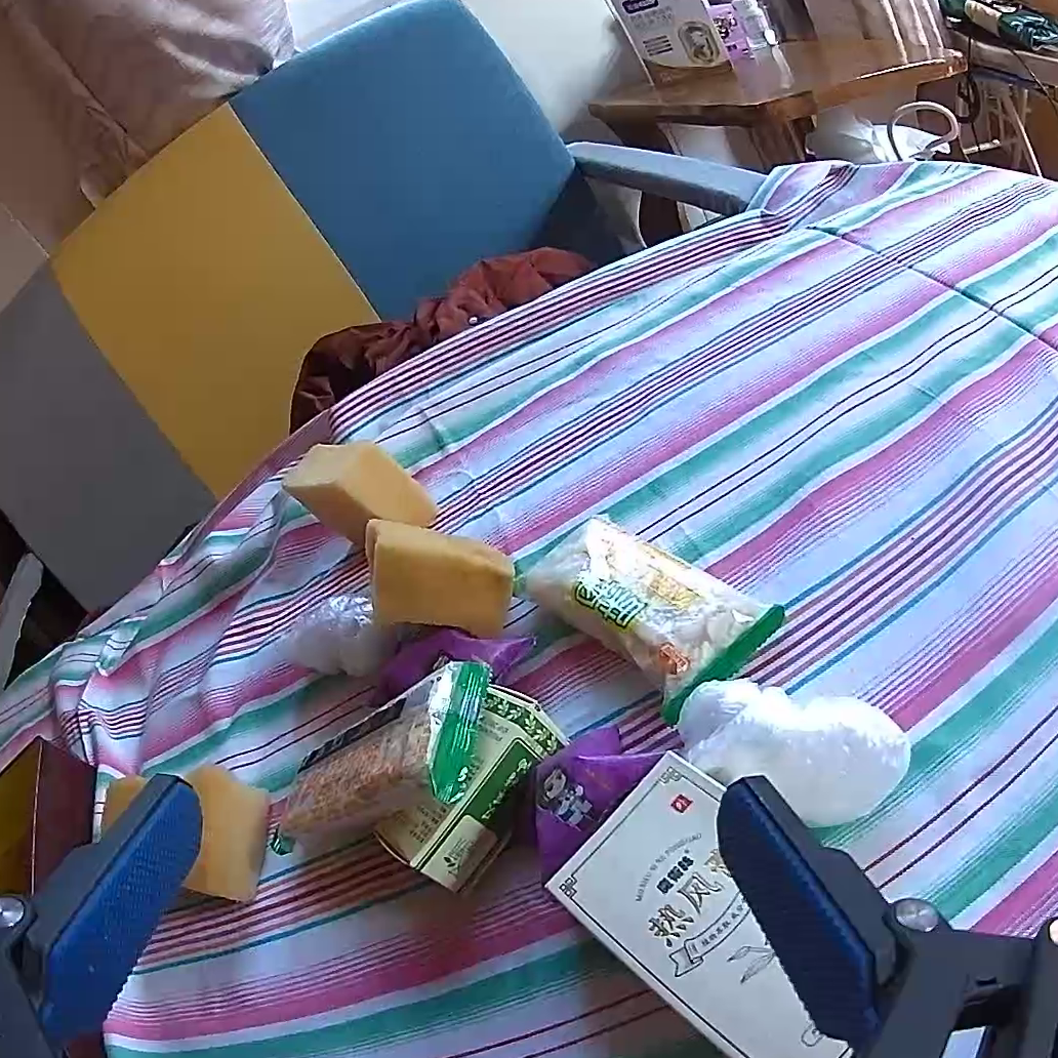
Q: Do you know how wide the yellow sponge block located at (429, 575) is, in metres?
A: About 0.037 m
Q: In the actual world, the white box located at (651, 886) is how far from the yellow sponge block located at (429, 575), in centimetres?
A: About 15.4 cm
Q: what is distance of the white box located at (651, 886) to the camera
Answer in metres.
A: About 0.140 m
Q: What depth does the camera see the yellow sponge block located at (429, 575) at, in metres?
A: About 0.257 m
